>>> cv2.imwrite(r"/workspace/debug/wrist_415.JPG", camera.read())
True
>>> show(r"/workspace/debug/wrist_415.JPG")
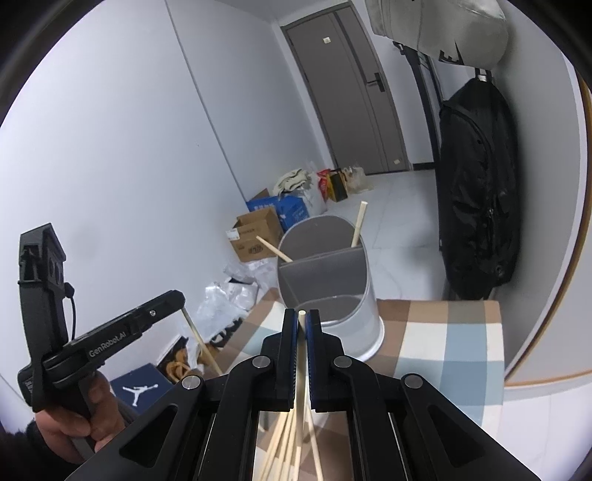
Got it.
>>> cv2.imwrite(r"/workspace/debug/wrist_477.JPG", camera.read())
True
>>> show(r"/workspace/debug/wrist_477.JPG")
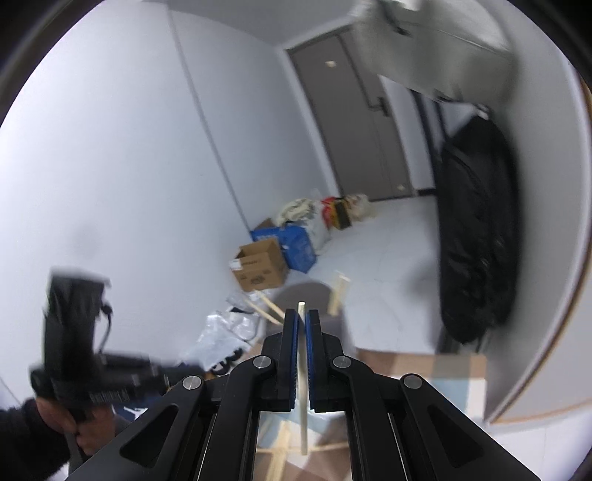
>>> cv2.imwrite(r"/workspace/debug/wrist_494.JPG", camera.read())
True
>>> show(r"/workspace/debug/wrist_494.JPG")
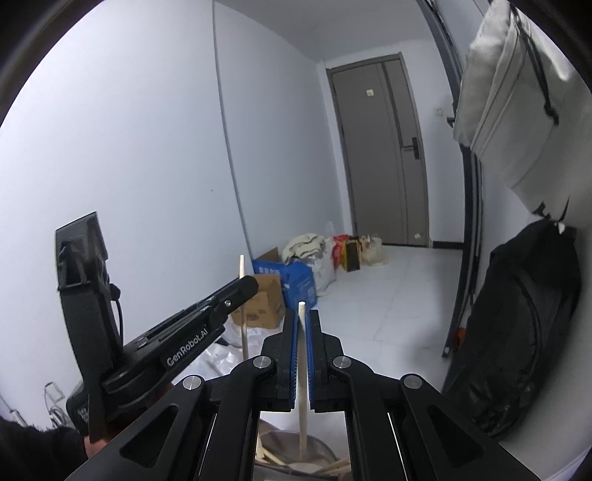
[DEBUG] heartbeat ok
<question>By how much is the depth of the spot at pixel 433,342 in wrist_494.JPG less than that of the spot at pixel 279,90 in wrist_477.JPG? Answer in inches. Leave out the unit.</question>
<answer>34.0</answer>
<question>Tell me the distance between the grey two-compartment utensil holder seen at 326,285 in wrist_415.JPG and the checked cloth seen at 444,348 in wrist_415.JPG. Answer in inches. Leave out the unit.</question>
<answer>7.3</answer>
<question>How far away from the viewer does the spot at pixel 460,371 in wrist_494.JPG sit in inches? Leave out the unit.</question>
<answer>12.1</answer>
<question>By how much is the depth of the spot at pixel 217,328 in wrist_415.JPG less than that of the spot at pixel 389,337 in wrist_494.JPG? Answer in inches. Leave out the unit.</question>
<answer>8.1</answer>
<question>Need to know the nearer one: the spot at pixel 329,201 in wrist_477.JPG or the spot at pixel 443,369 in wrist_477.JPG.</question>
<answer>spot at pixel 443,369 in wrist_477.JPG</answer>
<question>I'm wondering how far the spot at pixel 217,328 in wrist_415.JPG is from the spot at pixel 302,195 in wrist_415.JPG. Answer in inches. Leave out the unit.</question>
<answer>39.8</answer>
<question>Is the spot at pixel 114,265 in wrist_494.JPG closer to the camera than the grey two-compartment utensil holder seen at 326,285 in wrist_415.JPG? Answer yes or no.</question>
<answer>No.</answer>
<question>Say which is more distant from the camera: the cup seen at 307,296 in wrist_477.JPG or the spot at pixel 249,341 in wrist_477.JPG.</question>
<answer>spot at pixel 249,341 in wrist_477.JPG</answer>
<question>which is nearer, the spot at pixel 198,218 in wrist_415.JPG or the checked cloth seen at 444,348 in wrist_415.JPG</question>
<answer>checked cloth seen at 444,348 in wrist_415.JPG</answer>
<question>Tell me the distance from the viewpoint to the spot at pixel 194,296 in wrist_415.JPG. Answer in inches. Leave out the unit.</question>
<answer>42.4</answer>
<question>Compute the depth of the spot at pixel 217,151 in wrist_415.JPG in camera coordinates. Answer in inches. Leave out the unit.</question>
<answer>47.2</answer>
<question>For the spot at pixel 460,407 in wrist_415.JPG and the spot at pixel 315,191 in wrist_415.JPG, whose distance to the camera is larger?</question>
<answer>spot at pixel 315,191 in wrist_415.JPG</answer>
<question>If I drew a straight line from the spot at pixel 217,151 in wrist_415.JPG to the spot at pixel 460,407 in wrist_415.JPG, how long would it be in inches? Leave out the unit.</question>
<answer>58.1</answer>
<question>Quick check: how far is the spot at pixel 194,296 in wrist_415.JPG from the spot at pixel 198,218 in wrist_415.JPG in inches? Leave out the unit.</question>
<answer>16.0</answer>
